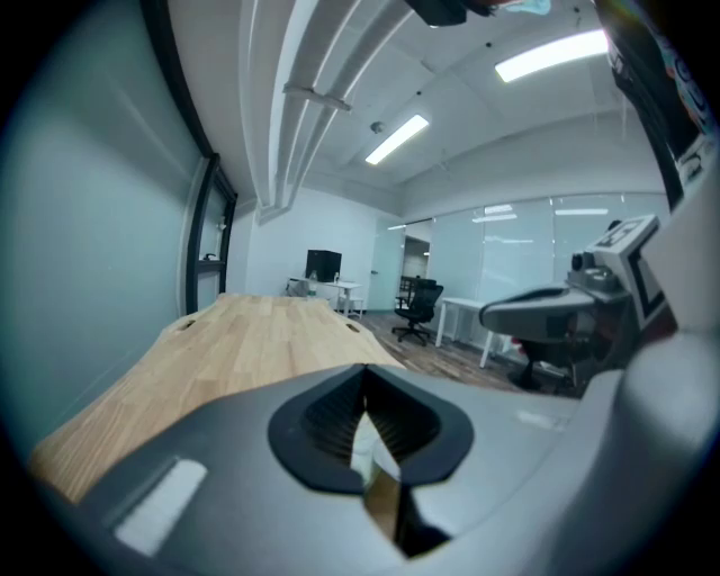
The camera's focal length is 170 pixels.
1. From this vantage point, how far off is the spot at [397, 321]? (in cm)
372.6 cm
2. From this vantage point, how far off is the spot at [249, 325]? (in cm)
59.4 cm
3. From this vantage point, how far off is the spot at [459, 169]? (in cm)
285.6 cm
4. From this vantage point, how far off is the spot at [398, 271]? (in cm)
443.6 cm
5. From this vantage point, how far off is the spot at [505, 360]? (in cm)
193.2 cm
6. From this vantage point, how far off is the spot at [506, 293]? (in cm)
216.2 cm
